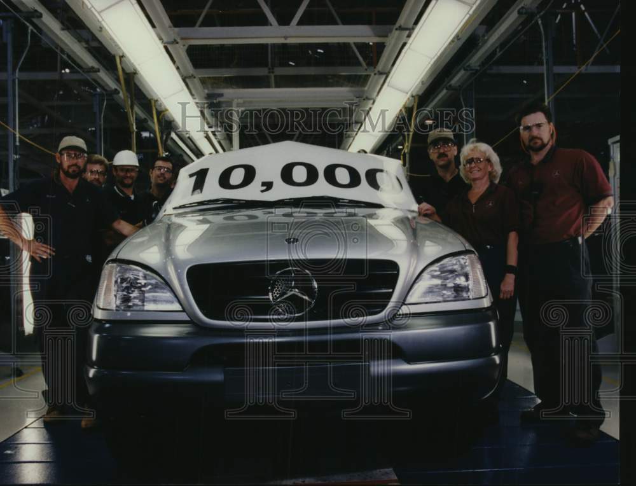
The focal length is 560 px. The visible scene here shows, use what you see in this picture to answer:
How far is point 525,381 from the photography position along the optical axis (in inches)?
162

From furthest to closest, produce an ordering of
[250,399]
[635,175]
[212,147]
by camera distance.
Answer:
[212,147], [250,399], [635,175]

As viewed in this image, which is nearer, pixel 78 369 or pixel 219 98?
pixel 78 369

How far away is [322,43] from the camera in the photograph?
7.72m

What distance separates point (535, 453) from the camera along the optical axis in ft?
8.36

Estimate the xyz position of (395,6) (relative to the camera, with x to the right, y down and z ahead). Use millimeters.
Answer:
(1024, -3107, 7324)

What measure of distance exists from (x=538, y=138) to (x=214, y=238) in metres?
1.93

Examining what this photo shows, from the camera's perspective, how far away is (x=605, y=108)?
476 inches

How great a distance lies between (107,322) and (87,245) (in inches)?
56.7

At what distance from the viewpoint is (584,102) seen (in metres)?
12.2

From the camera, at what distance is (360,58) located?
6.50 metres

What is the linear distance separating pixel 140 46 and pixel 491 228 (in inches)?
134

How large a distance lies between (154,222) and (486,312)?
1.76 meters

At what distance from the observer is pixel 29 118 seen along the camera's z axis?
1262cm

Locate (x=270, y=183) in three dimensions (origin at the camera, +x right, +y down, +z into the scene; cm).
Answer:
(-28, -35, 331)

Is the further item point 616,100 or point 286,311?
point 616,100

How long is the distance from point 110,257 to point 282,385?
944 mm

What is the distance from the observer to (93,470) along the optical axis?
243cm

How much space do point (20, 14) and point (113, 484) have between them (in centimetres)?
435

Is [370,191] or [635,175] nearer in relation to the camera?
[635,175]

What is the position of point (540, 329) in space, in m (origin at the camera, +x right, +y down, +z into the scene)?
(1.25, 0.49, 3.14)

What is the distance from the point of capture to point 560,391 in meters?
3.05

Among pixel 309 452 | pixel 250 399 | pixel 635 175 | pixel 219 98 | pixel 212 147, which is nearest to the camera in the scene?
pixel 635 175
